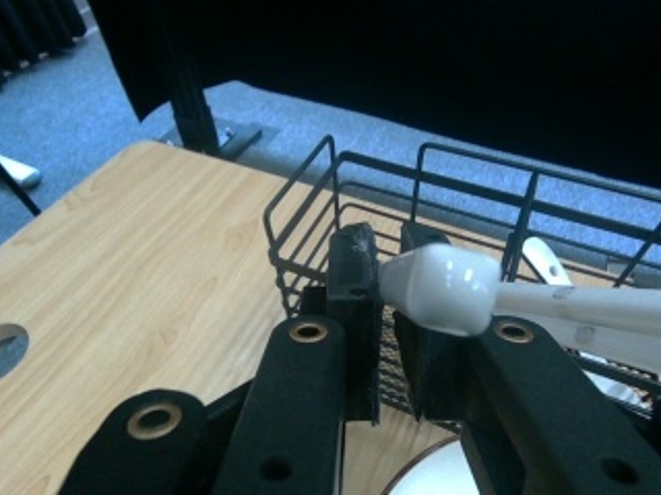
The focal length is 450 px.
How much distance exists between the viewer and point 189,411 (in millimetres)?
59

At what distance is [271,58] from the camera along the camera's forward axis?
1325 mm

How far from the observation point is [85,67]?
1.922m

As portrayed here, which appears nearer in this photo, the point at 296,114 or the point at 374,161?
the point at 374,161

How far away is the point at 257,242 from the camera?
1.242 ft

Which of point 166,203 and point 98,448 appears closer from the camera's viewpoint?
point 98,448

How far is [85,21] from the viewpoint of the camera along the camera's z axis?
6.882 feet

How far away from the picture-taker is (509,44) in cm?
97.1

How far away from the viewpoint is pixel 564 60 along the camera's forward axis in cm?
94.0

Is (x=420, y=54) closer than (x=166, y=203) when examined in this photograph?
No

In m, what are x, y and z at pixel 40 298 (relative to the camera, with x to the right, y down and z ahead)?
(-0.224, 0.039, 0.350)

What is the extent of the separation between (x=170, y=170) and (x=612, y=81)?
0.935 metres

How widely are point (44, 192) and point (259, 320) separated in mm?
1357

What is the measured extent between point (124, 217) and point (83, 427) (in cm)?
18.9

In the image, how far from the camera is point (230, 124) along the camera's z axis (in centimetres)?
158.8

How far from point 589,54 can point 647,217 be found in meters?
0.572

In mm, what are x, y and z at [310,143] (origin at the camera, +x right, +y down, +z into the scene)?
(-65, -347, 1500)

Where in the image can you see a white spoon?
(447, 287)
